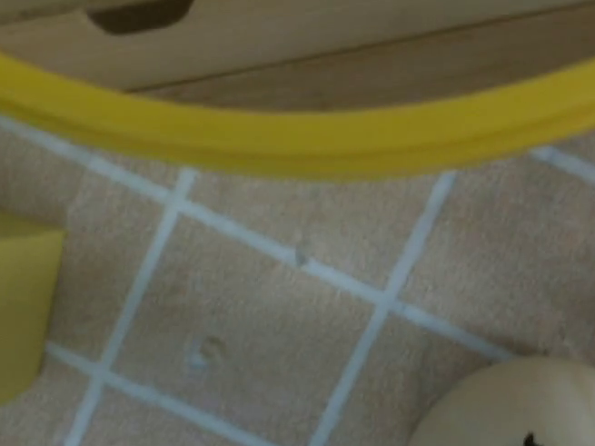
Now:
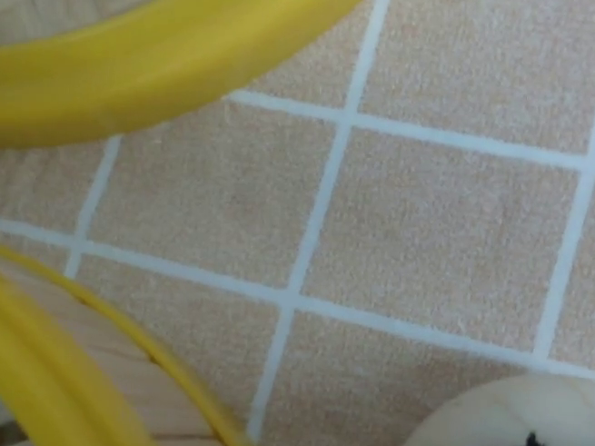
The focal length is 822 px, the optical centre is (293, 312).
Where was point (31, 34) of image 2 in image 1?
out of view
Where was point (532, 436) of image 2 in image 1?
on the gripper
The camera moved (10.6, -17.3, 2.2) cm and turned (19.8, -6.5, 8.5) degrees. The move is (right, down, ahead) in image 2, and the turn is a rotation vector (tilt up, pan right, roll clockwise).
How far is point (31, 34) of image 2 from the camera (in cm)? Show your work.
Match in image 1: out of view, so can't triangulate
Depth ≈ 16.4 cm
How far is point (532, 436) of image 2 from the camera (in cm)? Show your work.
Match in image 1: it moves with the camera, so can't triangulate
Depth ≈ 11.9 cm
